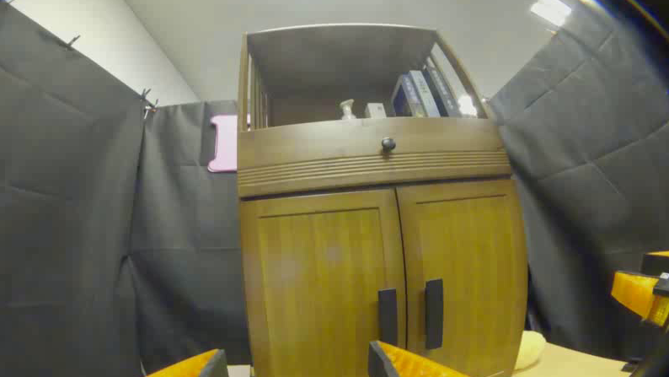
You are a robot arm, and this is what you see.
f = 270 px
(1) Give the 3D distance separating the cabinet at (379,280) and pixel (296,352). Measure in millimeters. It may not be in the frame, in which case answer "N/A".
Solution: about 148 mm
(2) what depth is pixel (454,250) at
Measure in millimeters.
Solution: about 324 mm
